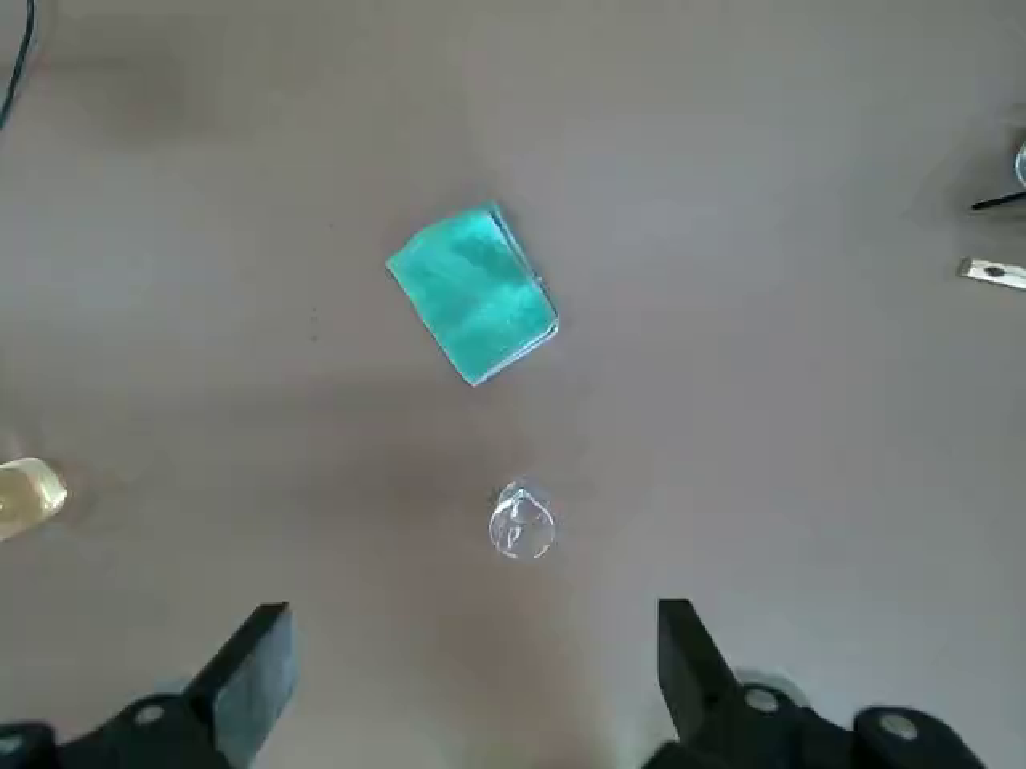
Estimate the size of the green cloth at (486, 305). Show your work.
True size ≈ 14.7 cm
Edge pixels: (434, 224), (519, 356)
Size in pixels = sqrt((519 - 434)^2 + (356 - 224)^2) = 157 px
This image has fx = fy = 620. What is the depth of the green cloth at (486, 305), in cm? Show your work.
Distance = focal length * true size / size in pixels = 620 * 14.7 / 157 = 58.1 cm
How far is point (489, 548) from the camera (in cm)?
64.7
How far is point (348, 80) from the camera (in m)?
0.577
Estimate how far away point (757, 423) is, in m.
0.616
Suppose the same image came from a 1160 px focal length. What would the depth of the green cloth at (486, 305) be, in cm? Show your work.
Distance = focal length * true size / size in pixels = 1160 * 14.7 / 157 = 108.6 cm
